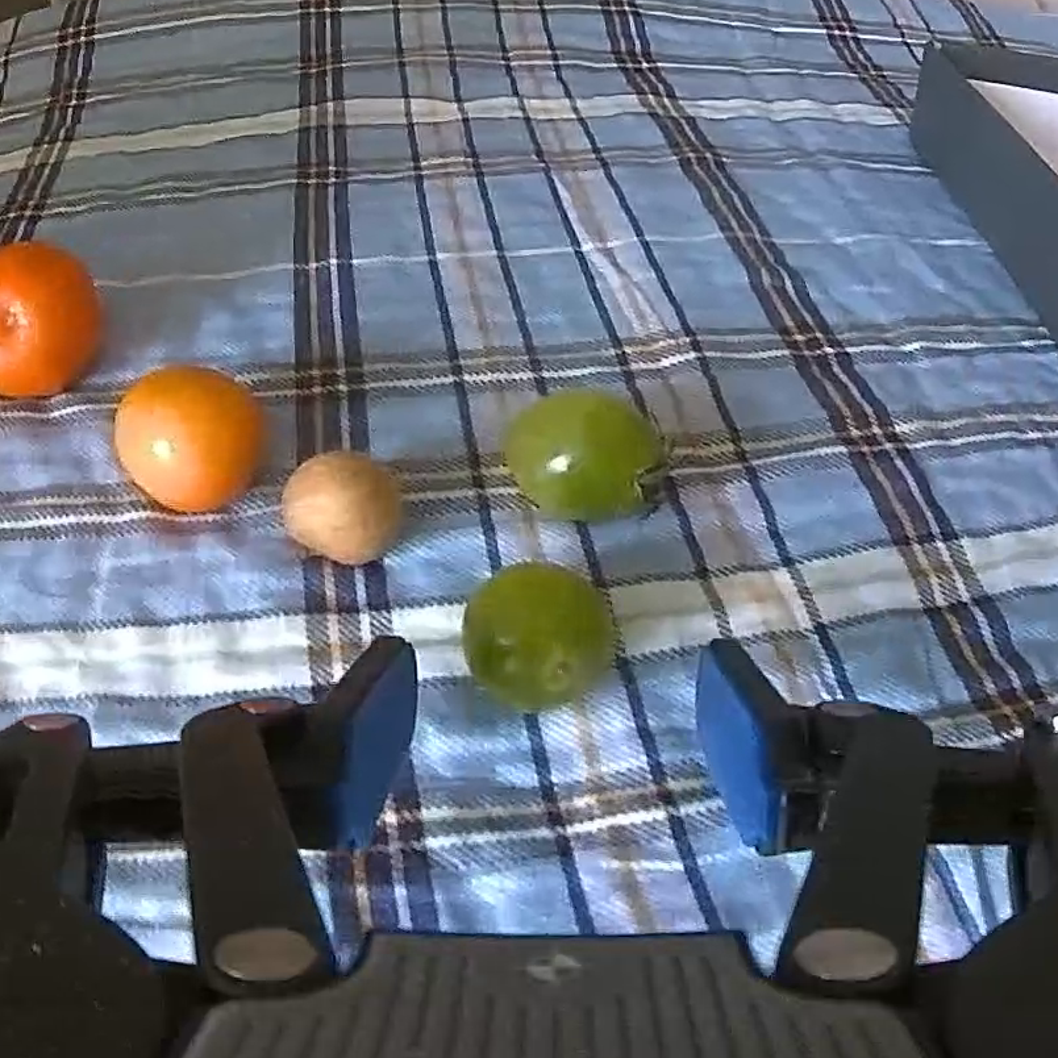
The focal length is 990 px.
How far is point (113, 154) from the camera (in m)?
0.313
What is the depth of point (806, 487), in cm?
21.7
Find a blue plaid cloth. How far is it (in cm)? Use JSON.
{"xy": [417, 198], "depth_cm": 29.5}
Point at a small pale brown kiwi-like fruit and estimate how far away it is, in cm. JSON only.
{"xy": [337, 500], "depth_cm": 18.7}
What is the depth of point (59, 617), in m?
0.181
